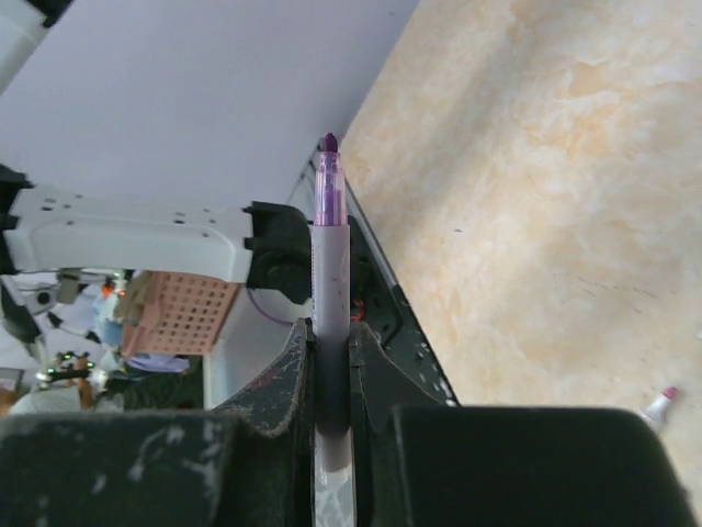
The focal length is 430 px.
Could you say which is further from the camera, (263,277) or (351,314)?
(351,314)

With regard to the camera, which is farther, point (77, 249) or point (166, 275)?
point (166, 275)

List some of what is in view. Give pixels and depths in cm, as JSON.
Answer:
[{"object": "purple marker", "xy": [329, 236], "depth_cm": 11.9}]

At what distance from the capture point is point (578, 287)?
0.289 metres

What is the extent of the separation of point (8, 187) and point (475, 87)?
42.7 cm

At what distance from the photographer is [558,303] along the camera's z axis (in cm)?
29.9

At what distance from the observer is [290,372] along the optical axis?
0.095 m

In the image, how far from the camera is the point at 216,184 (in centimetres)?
72.9

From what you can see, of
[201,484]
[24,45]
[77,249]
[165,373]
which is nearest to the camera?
[201,484]

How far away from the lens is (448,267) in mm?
400

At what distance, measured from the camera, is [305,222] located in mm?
454

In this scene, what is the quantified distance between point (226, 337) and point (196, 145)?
410mm

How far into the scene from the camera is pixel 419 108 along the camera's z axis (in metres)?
0.499

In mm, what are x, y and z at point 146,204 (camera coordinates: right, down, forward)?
(-188, -57, 392)

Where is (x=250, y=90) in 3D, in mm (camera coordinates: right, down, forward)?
(-151, -265, 642)

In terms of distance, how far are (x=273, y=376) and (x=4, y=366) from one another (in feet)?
7.938

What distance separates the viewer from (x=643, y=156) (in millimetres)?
272

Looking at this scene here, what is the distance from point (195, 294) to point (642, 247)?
2.521ft
